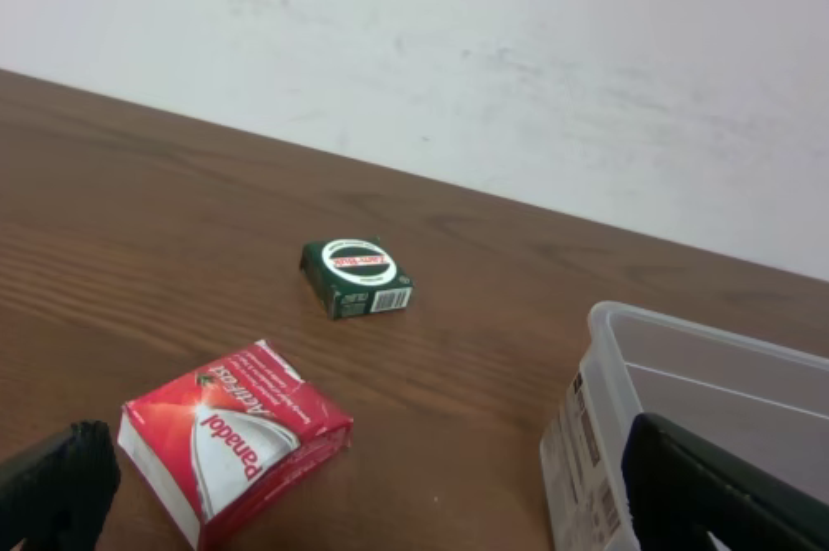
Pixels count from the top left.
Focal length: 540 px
**Question:** Which is farther from the tips of the gripper's fingers, the red Panadol box at pixel (230, 433) or the green box at pixel (359, 279)?
**Answer:** The green box.

**Question:** If the robot picked up the green box at pixel (359, 279) and carried it over to the container at pixel (785, 405), would it move up or down in the image?
**Answer:** Down.

**Question:** Picture the camera frozen in place: which way must the container at pixel (785, 405) move to reach the horizontal centre of the image?
**Answer:** Left.

**Question:** fingertips past the container at pixel (785, 405) after moving the gripper 11 centimeters forward? Return a boolean.
**Answer:** False

